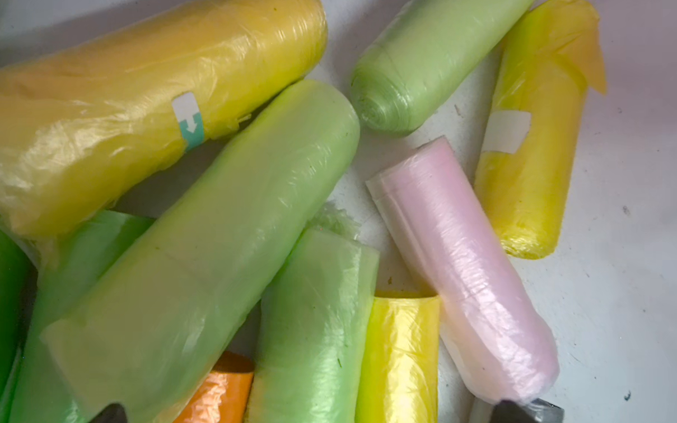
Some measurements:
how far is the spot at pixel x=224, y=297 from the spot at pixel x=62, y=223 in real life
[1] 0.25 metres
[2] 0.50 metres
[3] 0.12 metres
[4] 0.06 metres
[4] 0.06 metres
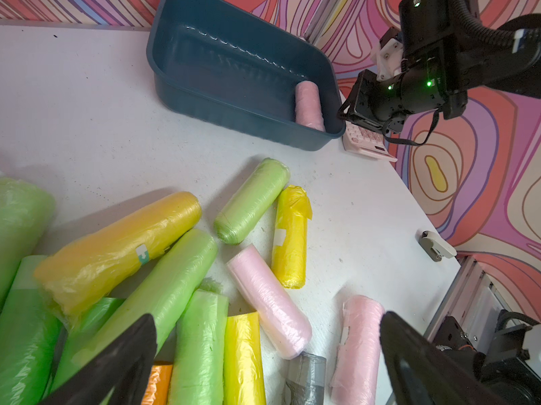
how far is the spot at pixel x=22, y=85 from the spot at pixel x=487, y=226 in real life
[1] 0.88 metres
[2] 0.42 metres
[1] 0.88 metres
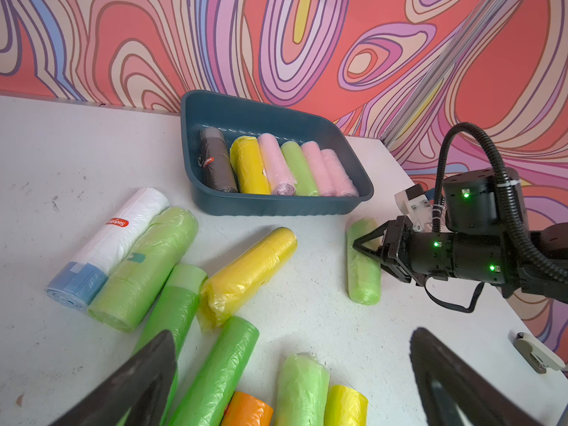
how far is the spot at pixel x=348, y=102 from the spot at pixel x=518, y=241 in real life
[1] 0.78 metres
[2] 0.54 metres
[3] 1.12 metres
[2] 0.54 metres
